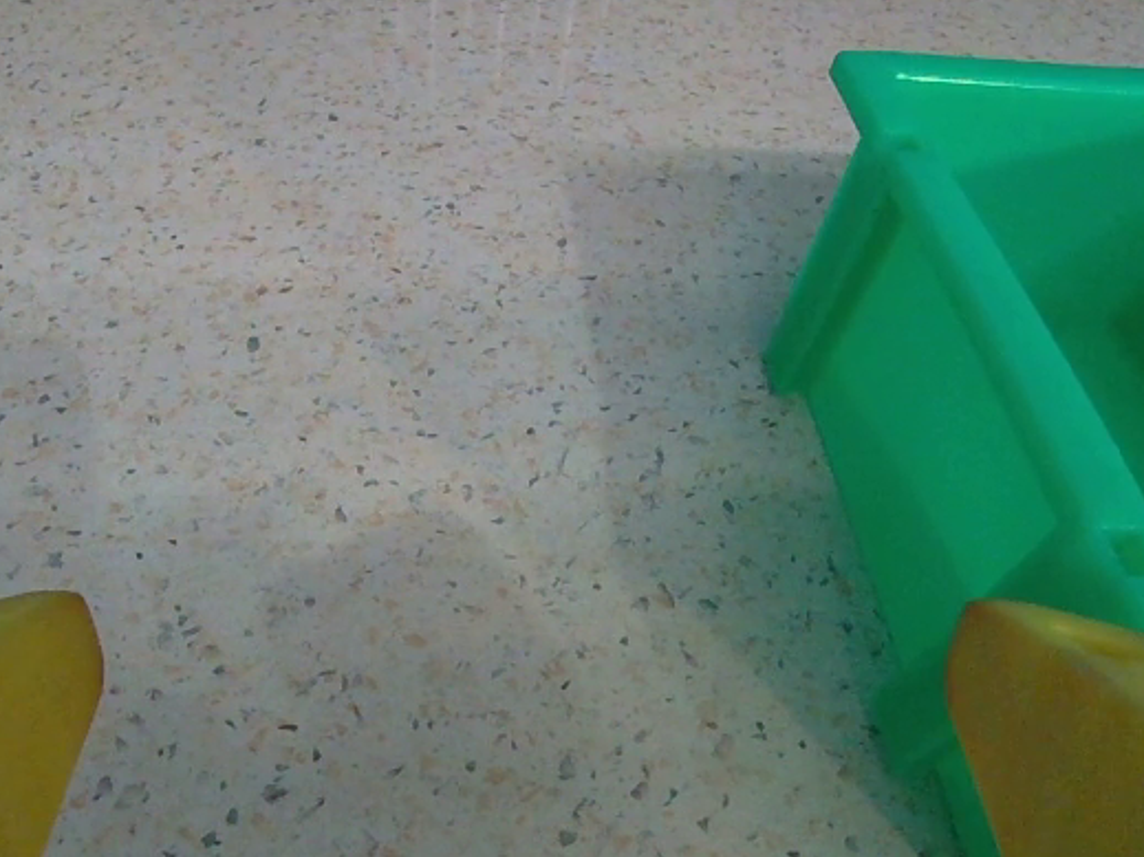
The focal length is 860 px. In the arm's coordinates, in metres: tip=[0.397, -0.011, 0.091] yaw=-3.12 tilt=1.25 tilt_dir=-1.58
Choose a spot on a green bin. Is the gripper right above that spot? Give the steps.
Green bin: at (995, 338)
Spot straight below the gripper: (477, 845)
Gap right in the image ≈ 0.076 m
Gap up in the image ≈ 0.054 m
Image right, in the arm's axes = (cos(yaw), sin(yaw)) = (cos(-3.12), sin(-3.12)) = (-1.000, -0.022)
Image up, in the arm's axes = (-sin(yaw), cos(yaw)) = (0.022, -1.000)
Move = gap right × image right + gap up × image up = 0.076 × (-1.000, -0.022) + 0.054 × (0.022, -1.000) = (-0.075, -0.056) m
Target = tip + move = (0.397, -0.011) + (-0.075, -0.056) = (0.322, -0.067) m
Length of the move = √((-0.075)² + (-0.056)²) = 0.094 m
Lined up (within 0.02 m)? 0.094 ≥ 0.02, so no
